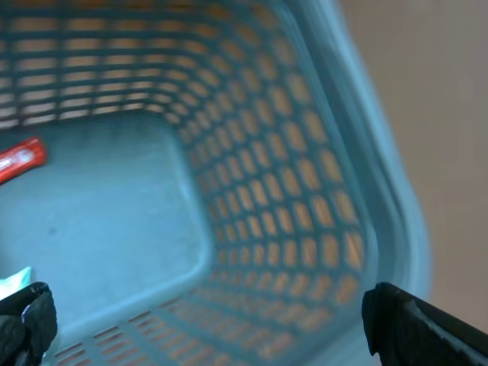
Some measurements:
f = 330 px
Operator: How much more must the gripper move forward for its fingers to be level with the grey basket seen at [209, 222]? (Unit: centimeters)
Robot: 28.8 centimeters
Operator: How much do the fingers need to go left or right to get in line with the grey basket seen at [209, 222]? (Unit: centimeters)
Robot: Left by 0.6 centimeters
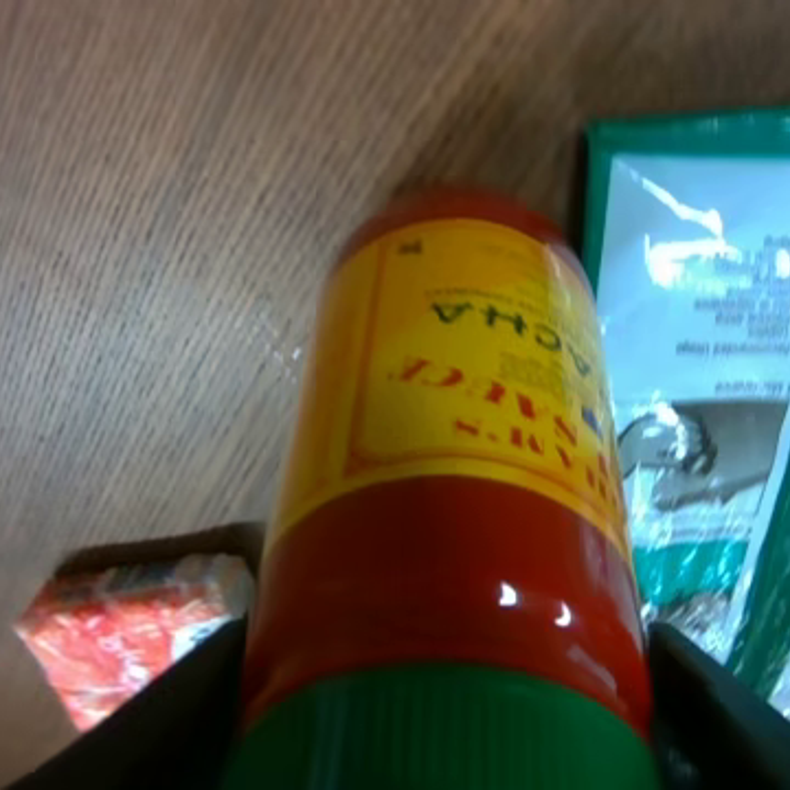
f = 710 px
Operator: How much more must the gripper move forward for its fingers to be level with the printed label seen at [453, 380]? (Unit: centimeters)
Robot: 1.8 centimeters
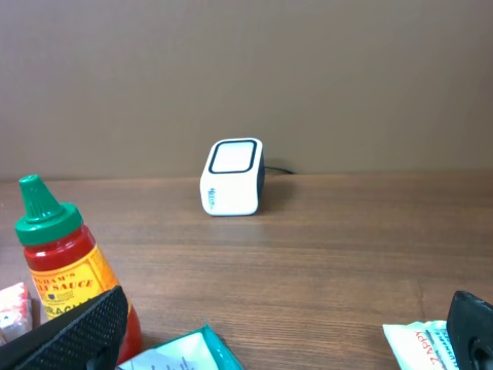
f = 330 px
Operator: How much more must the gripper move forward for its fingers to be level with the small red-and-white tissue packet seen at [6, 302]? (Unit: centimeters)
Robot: 19.2 centimeters
